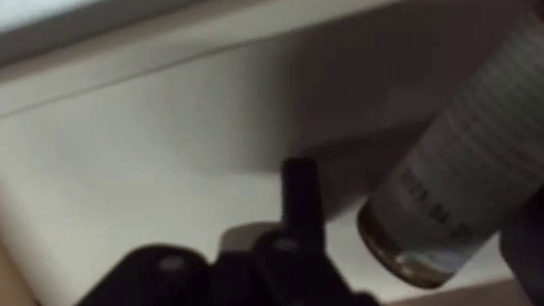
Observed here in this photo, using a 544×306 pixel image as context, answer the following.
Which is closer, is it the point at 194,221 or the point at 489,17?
the point at 489,17

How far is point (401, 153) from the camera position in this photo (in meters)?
0.17

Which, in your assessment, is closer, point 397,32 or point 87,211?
point 397,32

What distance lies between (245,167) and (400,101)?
37 mm

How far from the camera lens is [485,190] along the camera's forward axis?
0.471 ft

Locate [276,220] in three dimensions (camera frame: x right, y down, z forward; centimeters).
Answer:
(0.1, 1.5, 17.4)

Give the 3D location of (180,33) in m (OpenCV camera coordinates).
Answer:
(-0.016, -0.021, 0.131)

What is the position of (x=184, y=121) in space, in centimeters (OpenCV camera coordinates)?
(-1.9, -0.7, 16.4)

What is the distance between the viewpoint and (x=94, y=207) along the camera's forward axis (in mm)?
176

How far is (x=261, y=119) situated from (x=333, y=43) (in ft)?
0.08

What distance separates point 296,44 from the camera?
15.3 cm

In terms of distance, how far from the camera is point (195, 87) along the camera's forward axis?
160mm

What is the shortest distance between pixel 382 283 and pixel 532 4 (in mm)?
75

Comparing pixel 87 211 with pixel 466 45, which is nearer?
pixel 466 45

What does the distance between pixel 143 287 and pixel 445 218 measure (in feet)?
0.21

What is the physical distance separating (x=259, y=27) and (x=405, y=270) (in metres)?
0.06

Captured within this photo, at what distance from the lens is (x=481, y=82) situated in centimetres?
14.4

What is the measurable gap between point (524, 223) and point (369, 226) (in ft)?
0.10

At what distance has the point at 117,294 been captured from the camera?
111 mm

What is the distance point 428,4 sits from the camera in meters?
0.15

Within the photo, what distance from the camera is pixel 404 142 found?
0.538ft
